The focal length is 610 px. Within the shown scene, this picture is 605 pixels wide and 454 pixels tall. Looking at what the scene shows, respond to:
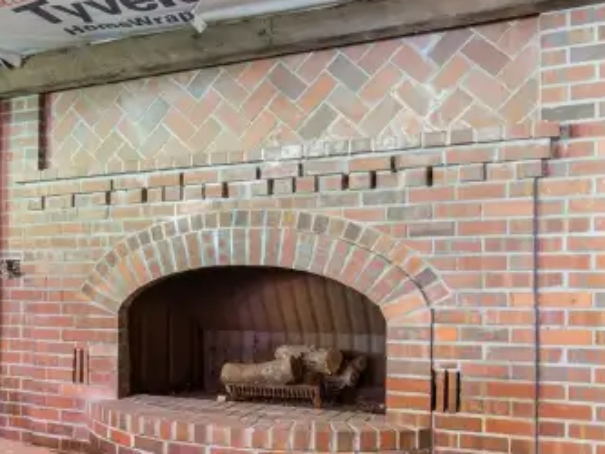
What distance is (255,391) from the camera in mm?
3422

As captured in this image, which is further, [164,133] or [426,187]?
[164,133]

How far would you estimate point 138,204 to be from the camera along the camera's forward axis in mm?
3494

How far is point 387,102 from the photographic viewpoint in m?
3.10

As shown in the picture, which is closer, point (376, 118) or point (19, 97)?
point (376, 118)

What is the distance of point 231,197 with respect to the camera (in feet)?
10.8

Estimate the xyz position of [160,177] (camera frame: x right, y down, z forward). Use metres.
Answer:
(-0.81, -0.28, 3.44)

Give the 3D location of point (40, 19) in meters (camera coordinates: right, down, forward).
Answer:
(-1.38, -1.09, 3.21)

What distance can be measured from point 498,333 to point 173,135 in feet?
6.65

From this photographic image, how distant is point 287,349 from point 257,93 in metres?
1.47

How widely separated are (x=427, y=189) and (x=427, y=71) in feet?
1.90

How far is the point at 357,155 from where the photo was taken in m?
3.04

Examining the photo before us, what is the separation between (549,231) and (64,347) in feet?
9.15

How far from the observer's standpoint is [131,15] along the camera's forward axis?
10.5 ft

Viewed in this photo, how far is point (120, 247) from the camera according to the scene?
11.5 feet

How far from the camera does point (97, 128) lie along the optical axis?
370 centimetres

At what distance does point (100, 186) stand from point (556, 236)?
2.45 meters

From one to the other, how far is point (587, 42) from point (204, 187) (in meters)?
1.92

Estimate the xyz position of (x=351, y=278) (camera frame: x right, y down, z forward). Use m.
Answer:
(0.23, 0.26, 3.03)

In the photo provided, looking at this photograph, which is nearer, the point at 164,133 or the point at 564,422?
the point at 564,422

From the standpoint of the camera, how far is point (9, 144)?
389cm
